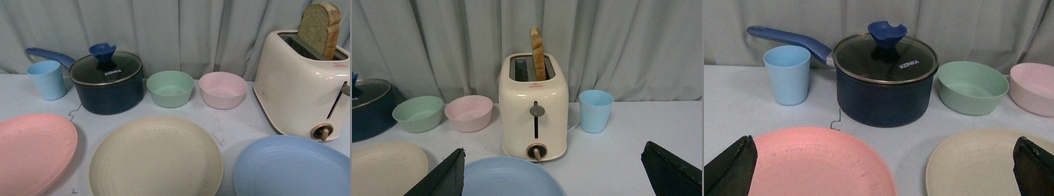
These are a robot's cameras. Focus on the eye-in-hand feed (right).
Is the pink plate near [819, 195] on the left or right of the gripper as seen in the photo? left
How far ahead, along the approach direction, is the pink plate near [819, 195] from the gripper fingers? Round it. 18 centimeters
